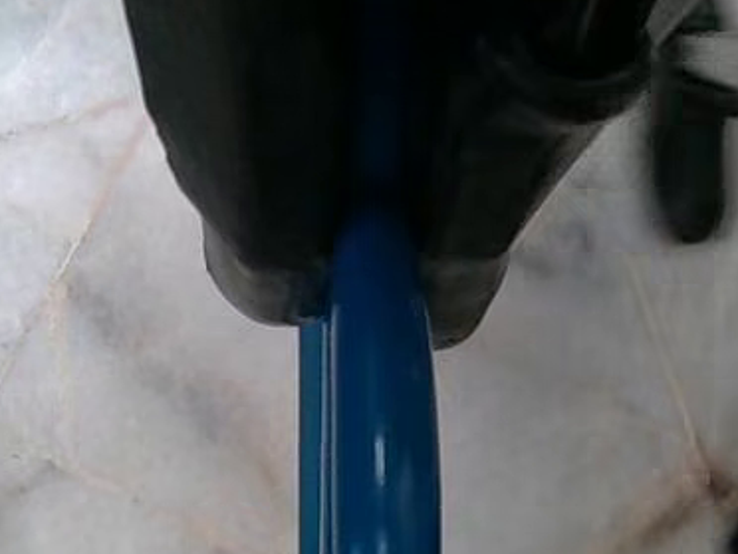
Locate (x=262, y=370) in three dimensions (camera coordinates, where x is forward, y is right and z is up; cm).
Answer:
(60.3, -8.1, -7.2)

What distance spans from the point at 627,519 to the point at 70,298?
1.544 ft

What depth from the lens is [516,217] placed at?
76 millimetres

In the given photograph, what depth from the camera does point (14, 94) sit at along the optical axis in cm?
59.8

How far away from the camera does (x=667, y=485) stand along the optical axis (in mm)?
641

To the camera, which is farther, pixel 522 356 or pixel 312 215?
pixel 522 356

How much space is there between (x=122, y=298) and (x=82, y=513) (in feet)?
0.540

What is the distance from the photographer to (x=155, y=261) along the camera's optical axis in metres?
0.598

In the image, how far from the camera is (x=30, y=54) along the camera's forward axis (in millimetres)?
604

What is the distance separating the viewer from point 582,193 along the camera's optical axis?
65.1 centimetres

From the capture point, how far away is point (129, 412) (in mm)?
586

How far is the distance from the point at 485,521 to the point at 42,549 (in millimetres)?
341

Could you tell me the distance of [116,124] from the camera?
60.5 centimetres

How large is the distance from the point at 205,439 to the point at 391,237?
549 mm

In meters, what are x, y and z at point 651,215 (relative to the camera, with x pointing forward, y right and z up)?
(0.652, 0.224, 0.048)

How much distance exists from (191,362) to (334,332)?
1.783 feet

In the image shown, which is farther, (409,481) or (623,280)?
(623,280)

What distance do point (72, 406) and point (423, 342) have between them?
0.565m

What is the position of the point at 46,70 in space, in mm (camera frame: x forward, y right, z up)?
(603, -242, 154)

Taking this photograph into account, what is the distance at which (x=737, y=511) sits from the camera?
647 millimetres
